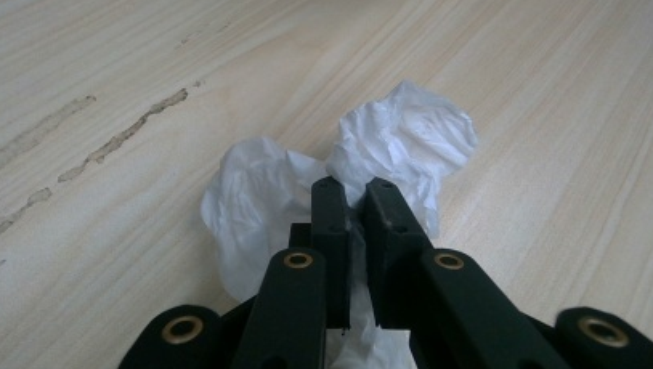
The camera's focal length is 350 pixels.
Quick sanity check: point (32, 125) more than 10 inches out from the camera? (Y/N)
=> N
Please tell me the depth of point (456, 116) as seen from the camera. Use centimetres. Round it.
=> 13 centimetres
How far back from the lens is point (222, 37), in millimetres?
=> 166 millimetres
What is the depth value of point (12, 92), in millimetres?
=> 140 millimetres
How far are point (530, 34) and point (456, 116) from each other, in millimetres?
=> 112 millimetres
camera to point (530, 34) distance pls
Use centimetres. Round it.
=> 20 centimetres
